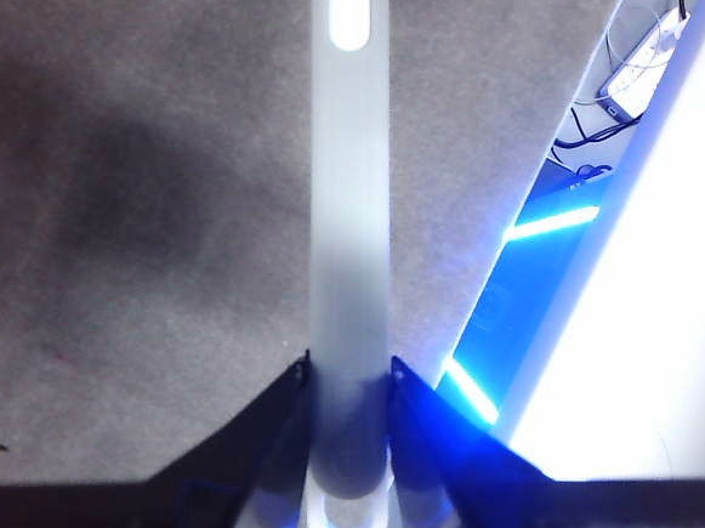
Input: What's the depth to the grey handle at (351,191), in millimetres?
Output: Its depth is about 112 millimetres.
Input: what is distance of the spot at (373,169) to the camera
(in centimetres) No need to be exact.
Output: The camera is 11 centimetres from the spot at (373,169).
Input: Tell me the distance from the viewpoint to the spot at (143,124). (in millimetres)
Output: Looks like 221 millimetres.
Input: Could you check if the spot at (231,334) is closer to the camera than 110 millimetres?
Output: no
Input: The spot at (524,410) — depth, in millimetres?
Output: I'd say 247 millimetres.
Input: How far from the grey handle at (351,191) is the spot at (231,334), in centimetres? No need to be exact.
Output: roughly 13 centimetres
